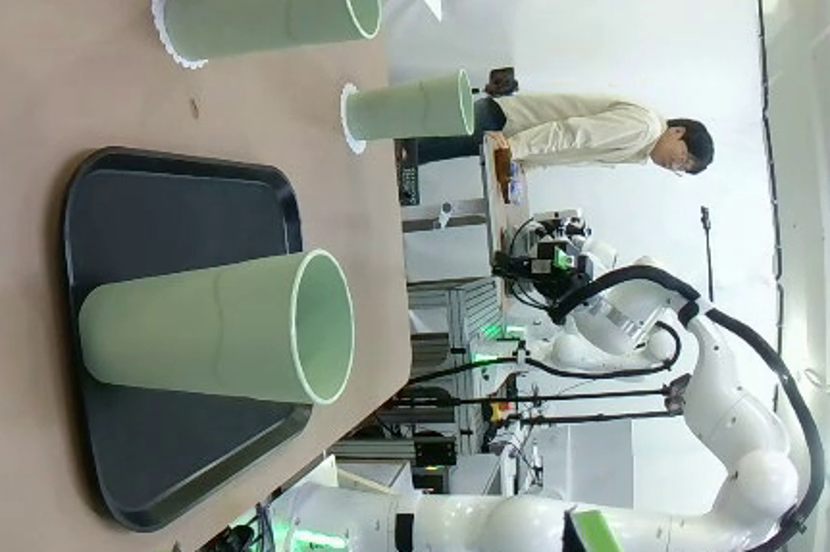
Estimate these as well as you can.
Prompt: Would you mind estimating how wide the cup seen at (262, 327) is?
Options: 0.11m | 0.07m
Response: 0.07m

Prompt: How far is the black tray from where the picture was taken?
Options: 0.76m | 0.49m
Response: 0.49m

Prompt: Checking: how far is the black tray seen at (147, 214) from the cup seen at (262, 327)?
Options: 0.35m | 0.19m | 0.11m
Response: 0.19m

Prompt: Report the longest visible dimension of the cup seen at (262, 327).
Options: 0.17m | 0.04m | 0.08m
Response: 0.17m

